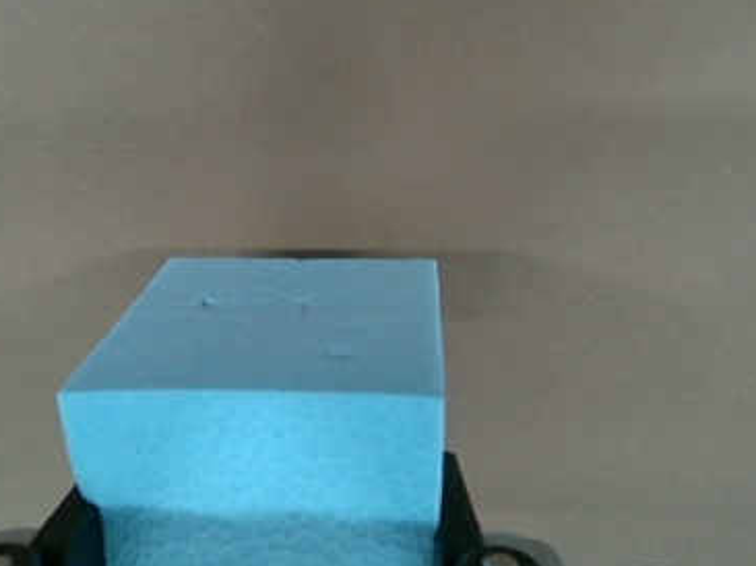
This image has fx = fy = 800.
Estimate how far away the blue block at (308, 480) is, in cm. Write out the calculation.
True size ≈ 5.8 cm
Opposite edges: (74, 478), (440, 482)
Size in the image = √((440 − 74)² + (482 − 478)²) = 366 px
Depth = focal length × true size ÷ size in the image = 800 × 5.8 ÷ 366 = 12.7 cm
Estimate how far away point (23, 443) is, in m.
0.225
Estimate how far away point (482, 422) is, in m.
0.213
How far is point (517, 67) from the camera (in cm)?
18.8
